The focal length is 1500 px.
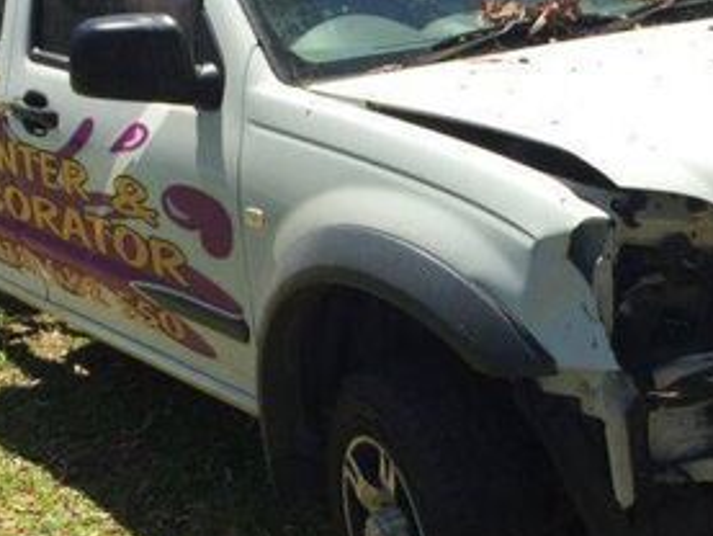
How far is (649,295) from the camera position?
9.62 ft

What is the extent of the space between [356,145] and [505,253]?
59 centimetres

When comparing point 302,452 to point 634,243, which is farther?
point 302,452

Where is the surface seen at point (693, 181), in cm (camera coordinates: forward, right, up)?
(280, 64, 16)

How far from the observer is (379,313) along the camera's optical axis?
3.50m

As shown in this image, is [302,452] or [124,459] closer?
[302,452]

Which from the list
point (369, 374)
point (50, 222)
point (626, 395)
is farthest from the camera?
point (50, 222)

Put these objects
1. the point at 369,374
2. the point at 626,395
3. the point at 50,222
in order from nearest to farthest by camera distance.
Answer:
the point at 626,395 < the point at 369,374 < the point at 50,222

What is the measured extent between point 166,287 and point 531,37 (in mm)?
1197

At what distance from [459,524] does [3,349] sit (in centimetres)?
359

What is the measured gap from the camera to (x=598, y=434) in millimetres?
2830

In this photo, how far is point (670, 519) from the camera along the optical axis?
2927mm

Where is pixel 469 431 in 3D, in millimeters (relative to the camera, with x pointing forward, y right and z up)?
(3118, 237, -341)

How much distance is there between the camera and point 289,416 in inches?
144

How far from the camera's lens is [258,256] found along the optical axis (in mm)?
3638

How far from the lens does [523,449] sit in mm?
3131

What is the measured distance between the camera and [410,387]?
3.21 meters

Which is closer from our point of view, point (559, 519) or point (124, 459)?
point (559, 519)

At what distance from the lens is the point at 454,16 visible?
3898mm

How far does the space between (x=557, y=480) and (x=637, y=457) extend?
0.41 metres

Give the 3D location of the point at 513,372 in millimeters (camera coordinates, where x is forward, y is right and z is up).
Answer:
(2818, 297, -197)

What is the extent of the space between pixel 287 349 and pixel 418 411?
1.72ft

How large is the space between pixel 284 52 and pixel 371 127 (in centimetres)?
49
